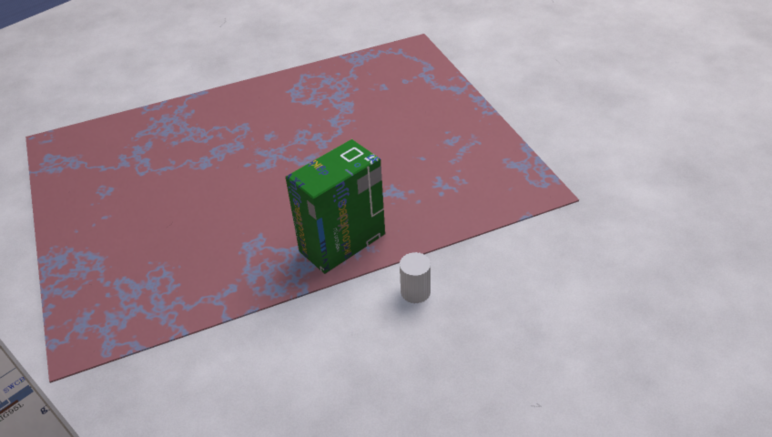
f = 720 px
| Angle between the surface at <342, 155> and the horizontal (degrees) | 0 |
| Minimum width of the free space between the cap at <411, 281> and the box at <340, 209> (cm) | 4.0 |
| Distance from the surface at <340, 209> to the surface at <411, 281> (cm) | 6.1 |
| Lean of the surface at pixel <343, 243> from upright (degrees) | 0 |
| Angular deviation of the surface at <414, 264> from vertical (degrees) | 90 |
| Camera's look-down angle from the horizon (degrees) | 44 |
